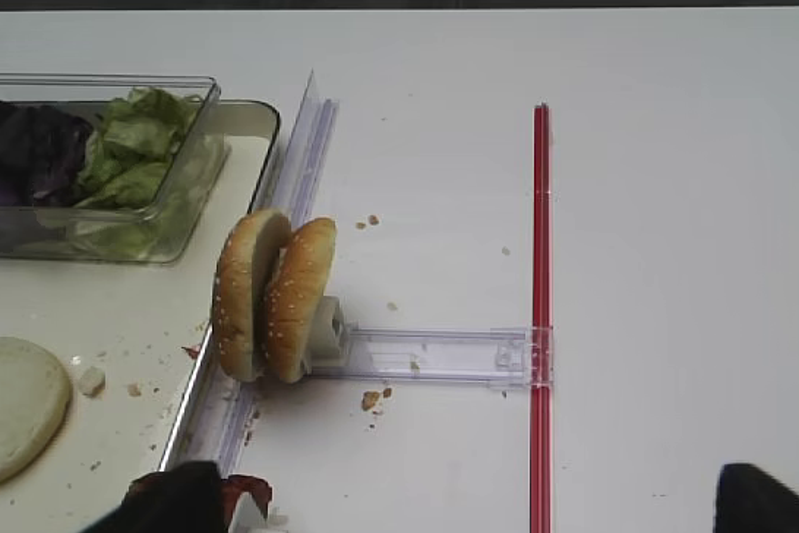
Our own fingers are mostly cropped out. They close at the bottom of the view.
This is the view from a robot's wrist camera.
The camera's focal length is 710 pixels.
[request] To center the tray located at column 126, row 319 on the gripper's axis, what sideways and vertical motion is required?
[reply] left: 20.5 cm, down: 8.5 cm
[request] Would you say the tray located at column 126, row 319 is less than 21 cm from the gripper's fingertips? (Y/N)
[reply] N
